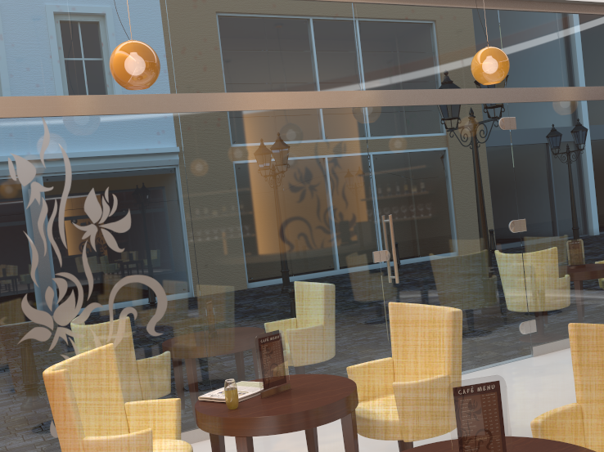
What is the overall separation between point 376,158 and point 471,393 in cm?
411

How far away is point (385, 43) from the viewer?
252 inches

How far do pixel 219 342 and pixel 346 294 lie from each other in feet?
3.87

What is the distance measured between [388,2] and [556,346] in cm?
372

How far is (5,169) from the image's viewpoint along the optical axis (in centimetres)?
500

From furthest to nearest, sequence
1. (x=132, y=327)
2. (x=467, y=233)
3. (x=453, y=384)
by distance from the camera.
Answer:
(x=467, y=233) > (x=132, y=327) > (x=453, y=384)

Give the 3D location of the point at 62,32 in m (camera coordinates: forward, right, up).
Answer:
(5.21, -1.68, 1.36)

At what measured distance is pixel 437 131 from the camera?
6614 millimetres

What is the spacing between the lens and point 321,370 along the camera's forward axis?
6.00 m

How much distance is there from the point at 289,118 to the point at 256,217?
0.87 meters

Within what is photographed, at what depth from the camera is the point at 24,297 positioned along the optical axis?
5.02 metres

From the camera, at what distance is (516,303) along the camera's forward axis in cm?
696

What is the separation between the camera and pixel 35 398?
5.02m

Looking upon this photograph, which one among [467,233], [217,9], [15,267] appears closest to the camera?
[15,267]

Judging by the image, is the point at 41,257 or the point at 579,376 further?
the point at 41,257

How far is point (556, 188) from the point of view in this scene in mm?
7241

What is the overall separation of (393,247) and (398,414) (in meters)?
2.59

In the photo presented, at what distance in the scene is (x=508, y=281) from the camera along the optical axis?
692 cm

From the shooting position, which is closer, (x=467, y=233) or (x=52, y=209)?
(x=52, y=209)

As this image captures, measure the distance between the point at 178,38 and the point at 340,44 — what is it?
1.41 m

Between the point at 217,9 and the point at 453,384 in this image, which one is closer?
the point at 453,384

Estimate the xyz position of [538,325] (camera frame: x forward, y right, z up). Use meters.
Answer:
(7.07, 2.34, -0.99)

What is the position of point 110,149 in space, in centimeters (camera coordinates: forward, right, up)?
(532, -138, 55)
